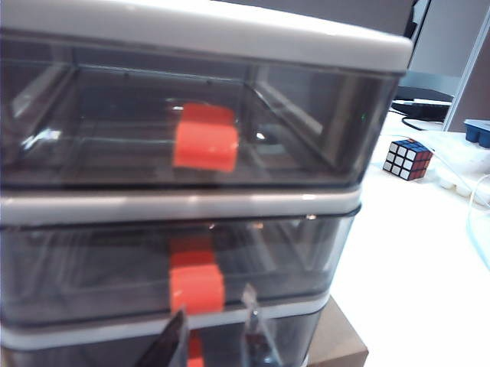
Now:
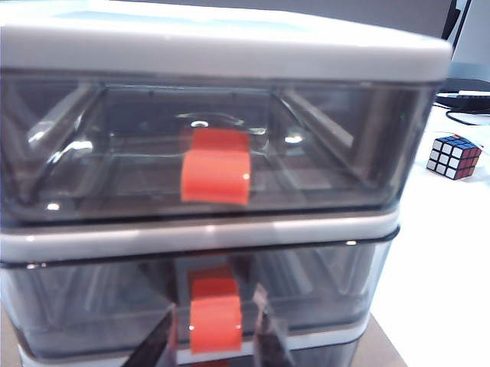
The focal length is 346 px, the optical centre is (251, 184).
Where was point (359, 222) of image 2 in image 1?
[327, 198]
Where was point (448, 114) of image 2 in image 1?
[404, 120]
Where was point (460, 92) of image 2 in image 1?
[415, 100]
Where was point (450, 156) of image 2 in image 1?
[405, 158]
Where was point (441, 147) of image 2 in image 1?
[396, 150]
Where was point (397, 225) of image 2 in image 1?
[360, 203]
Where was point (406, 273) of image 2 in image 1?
[362, 264]
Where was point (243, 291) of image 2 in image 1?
[220, 262]
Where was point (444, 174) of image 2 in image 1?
[399, 175]
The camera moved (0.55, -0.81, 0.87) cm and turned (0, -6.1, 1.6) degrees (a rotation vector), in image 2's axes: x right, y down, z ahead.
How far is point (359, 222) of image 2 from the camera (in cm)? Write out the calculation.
Same point in image 1: (327, 198)
Lens distortion: small
With the camera's turn undone = (327, 198) rotated by (0, 6.1, -1.6) degrees = (367, 196)
Shift in y = 196 - 222 = -26 px
Pixels from centre = 196 - 184 = 12 px
Depth = (focal length × move down - pixels from centre × move ahead) / shift = (346 × (-0.81) - 12 × 0.87) / (-26) = (-280.26 - 10.44) / (-26) = -290.7 / (-26) = 11.2 cm
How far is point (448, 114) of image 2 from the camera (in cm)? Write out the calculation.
Same point in image 1: (404, 120)
Lens distortion: small
With the camera's turn undone = (404, 120) rotated by (0, 6.1, -1.6) degrees = (448, 111)
Shift in y = 111 - 114 = -3 px, too small to triangulate
Depth by eye ≈ 104.8 cm
